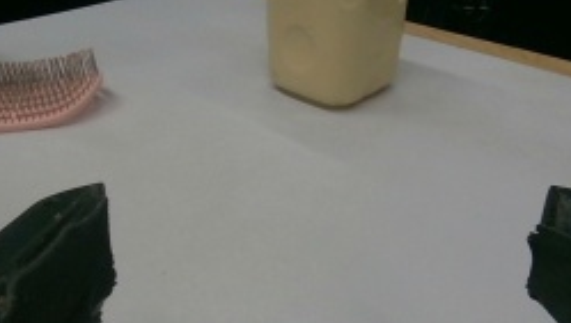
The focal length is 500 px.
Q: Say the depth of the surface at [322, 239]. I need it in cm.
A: around 24.7 cm
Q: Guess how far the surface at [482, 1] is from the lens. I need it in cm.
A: around 189.8 cm
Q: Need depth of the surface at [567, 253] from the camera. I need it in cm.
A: around 8.3 cm
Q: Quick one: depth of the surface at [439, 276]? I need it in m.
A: around 0.226 m
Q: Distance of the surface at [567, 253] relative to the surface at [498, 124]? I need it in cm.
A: around 28.8 cm
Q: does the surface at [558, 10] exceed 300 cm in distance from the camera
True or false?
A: false
